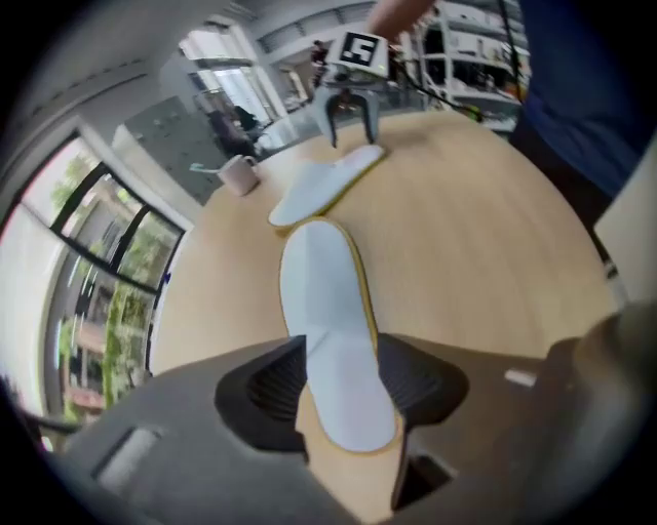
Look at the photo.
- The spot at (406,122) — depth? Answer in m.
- 0.308 meters from the camera.
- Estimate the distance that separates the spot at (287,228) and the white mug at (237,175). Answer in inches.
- roughly 10.9 inches
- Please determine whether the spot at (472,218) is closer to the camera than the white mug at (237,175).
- Yes
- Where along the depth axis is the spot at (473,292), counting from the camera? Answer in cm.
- Approximately 11.6 centimeters.
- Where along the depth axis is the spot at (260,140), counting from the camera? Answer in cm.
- Close to 258.3 centimeters.
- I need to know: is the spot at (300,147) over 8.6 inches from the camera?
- Yes
